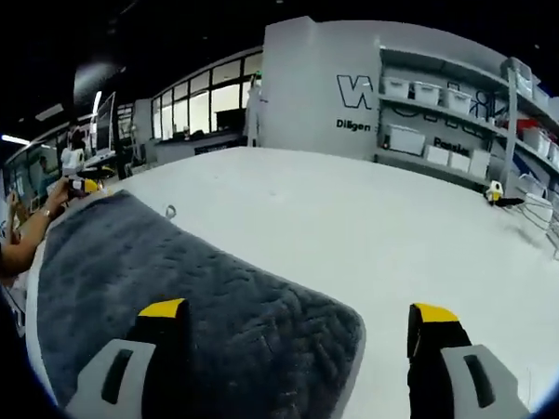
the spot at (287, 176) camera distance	42.2 centimetres.
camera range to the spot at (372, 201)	34.6 centimetres.
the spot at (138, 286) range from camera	13.2 centimetres.
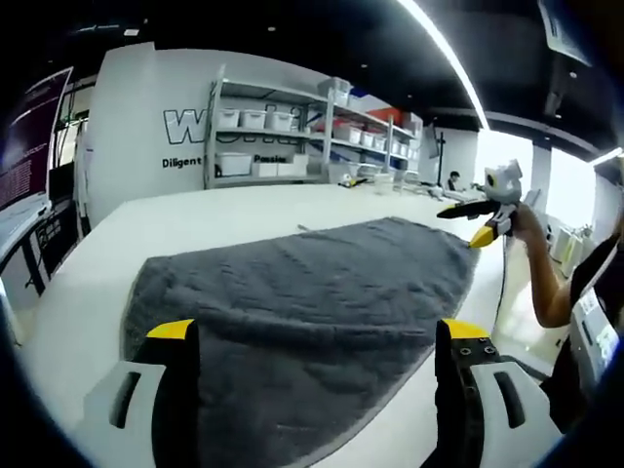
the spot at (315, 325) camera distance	19.0 centimetres.
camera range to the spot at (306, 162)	280.2 centimetres.
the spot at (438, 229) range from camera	54.7 centimetres.
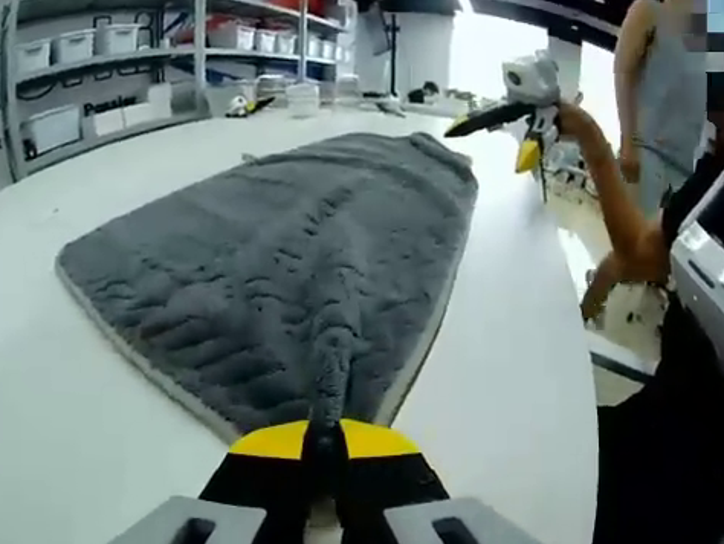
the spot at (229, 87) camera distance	219.8 centimetres.
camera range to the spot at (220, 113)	211.8 centimetres.
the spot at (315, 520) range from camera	8.2 centimetres.
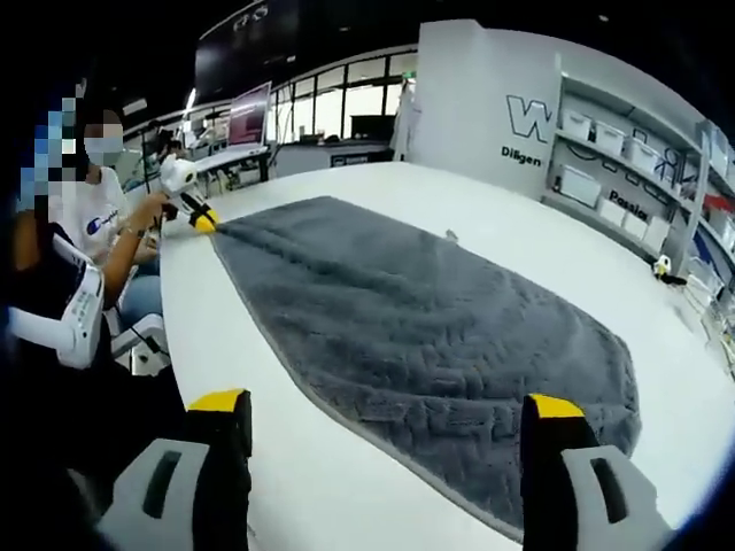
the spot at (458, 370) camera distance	18.8 centimetres.
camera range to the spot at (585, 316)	26.3 centimetres.
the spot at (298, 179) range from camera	77.6 centimetres.
